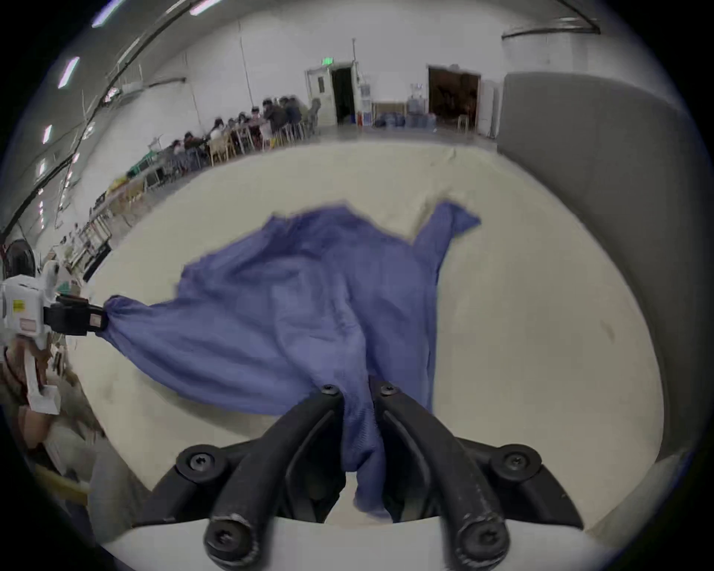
Between the spot at 242,396 and the spot at 283,253, the one lying at greater depth is the spot at 283,253.
Between the spot at 453,200 and the spot at 393,172, the one lying at greater depth is the spot at 393,172.
Between the spot at 240,346 and the spot at 256,187, the one lying at greater depth is the spot at 256,187.
The range from the camera to the spot at 291,122 is 3.614 metres.
